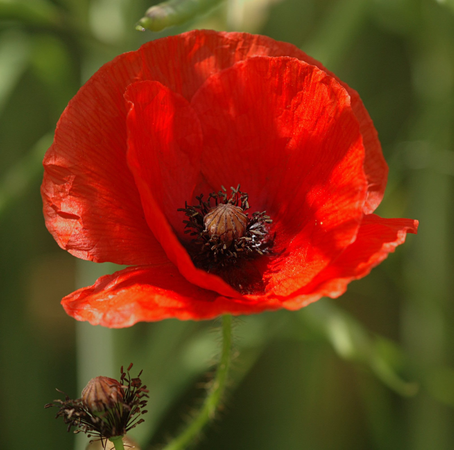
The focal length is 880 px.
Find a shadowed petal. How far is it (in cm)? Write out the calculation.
Location: (288, 158)
Edges: (249, 58), (324, 265)
Size in the image = √((324 - 249)² + (265 - 58)²) = 220 px
True size ≈ 4.3 cm
Distance from the camera = focal length × true size / size in the image = 880 × 4.3 / 220 = 17.2 cm
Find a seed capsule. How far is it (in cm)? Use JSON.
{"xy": [226, 222], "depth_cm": 17.8}
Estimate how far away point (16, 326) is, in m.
0.251
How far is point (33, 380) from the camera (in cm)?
24.5
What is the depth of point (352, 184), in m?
0.158
